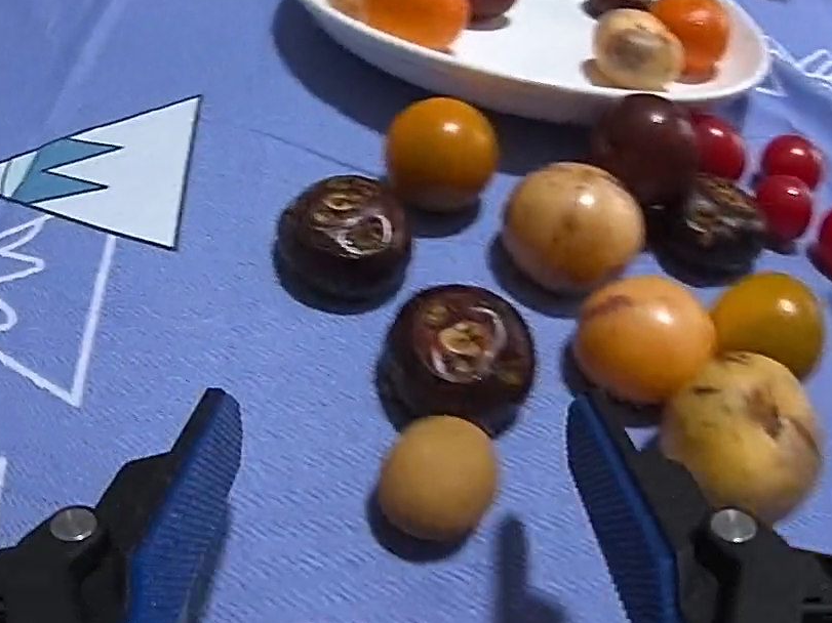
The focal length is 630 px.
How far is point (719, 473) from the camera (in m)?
0.125
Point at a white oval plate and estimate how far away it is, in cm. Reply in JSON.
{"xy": [756, 73], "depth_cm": 25.1}
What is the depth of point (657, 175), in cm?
19.7
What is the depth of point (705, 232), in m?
0.197
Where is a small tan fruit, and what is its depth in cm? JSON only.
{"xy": [438, 480], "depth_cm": 12.8}
